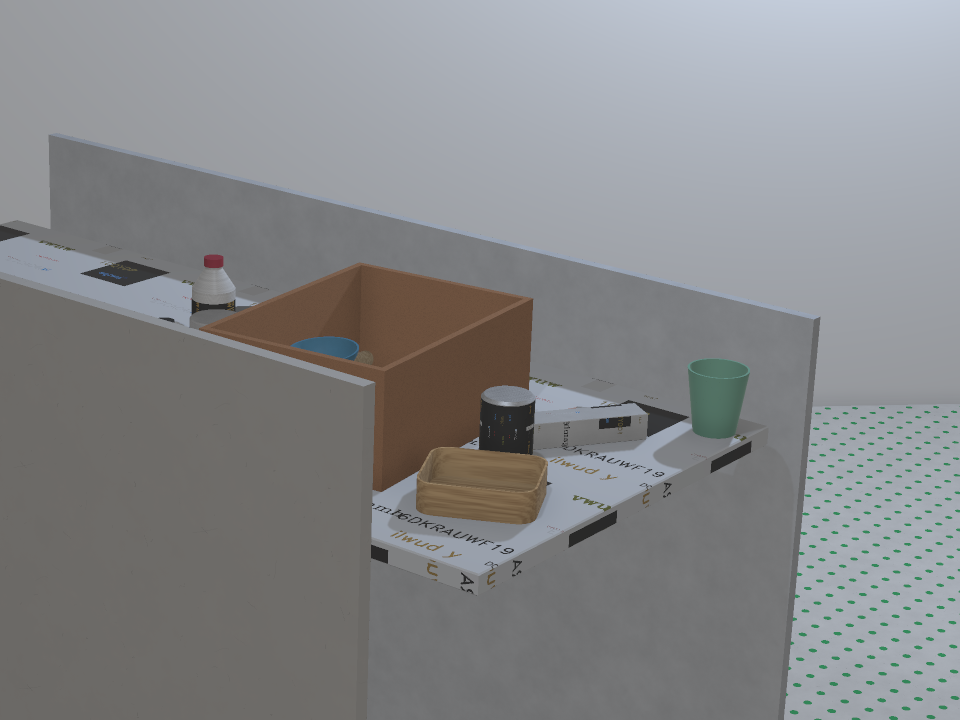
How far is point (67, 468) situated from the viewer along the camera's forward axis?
2837mm

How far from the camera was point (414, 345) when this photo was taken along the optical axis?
134.83 inches

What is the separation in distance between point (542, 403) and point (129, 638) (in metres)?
0.81

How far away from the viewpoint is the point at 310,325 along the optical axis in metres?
3.34

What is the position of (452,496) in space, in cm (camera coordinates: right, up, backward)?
(-3.6, -17.6, -295.1)

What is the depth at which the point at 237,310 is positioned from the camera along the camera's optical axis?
3.67 metres

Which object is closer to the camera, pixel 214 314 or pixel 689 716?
pixel 214 314

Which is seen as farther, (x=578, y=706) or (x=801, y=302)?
(x=801, y=302)

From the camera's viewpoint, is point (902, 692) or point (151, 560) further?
point (902, 692)

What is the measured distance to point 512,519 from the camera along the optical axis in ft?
9.67

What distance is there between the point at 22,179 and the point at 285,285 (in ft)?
5.34

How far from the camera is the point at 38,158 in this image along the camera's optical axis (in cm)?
538.7

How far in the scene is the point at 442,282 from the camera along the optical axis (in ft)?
11.05

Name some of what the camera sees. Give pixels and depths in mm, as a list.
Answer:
- can [507,420]: 3067 mm
- box [589,426]: 3222 mm

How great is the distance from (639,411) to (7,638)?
3.060 feet

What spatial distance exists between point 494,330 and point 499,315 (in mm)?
23

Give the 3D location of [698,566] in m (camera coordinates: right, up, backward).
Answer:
(0.343, -0.324, -3.586)

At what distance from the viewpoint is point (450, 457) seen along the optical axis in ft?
10.11
